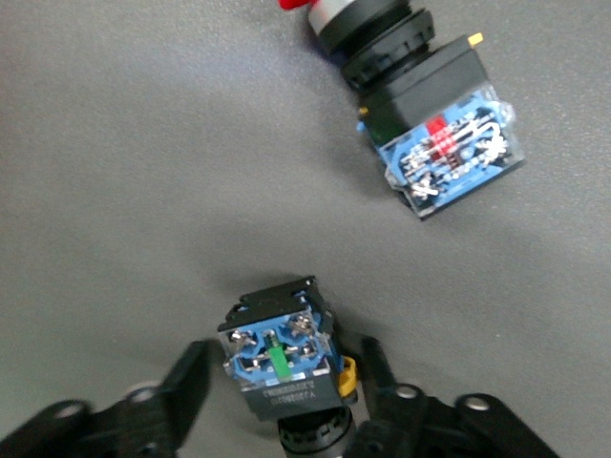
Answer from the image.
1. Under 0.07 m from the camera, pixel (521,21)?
no
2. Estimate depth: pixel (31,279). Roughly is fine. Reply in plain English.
0.16 m.
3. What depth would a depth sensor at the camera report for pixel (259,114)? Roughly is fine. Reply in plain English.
0.13 m.
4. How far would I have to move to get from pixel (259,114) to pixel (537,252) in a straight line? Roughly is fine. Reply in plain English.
Best guess: 0.11 m.
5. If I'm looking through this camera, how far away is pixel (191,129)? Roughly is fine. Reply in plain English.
Estimated at 0.13 m.
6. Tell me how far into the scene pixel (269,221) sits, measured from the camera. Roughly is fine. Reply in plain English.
It's roughly 0.14 m from the lens.
